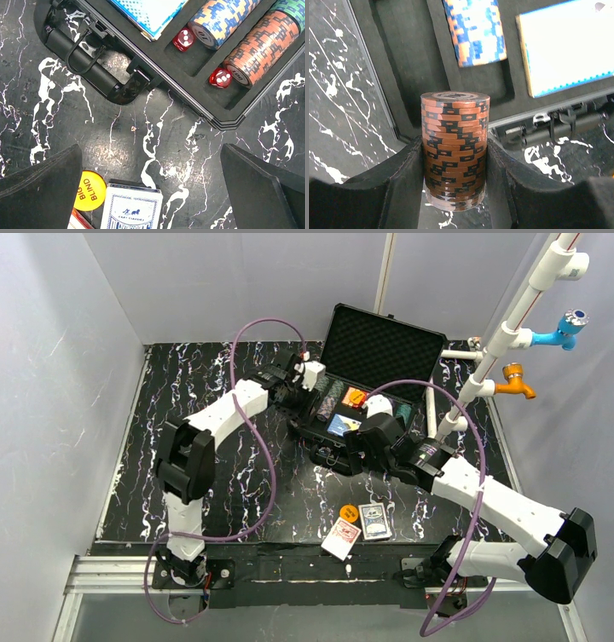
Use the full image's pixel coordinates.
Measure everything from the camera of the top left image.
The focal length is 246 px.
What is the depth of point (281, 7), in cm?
23.3
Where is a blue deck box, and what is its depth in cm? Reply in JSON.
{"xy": [129, 219], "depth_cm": 28.5}
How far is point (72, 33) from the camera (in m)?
0.282
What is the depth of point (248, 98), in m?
0.251
